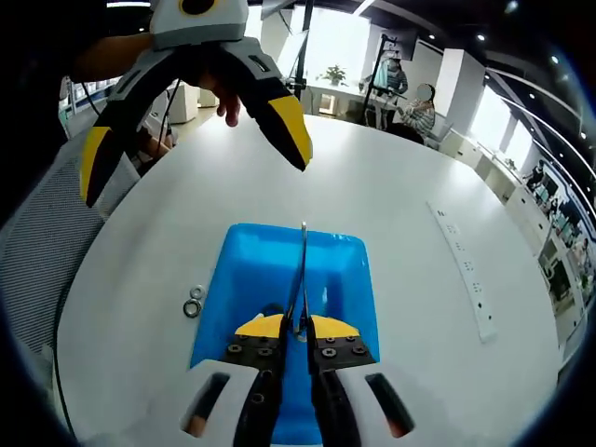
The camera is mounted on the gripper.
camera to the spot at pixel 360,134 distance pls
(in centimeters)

around 56.2 centimeters

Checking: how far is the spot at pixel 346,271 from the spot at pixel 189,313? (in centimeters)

around 15.9 centimeters

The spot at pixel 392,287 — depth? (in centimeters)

around 20.2 centimeters

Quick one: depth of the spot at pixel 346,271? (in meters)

around 0.186 meters

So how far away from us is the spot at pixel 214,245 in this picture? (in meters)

around 0.212 meters

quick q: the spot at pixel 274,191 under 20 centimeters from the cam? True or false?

false

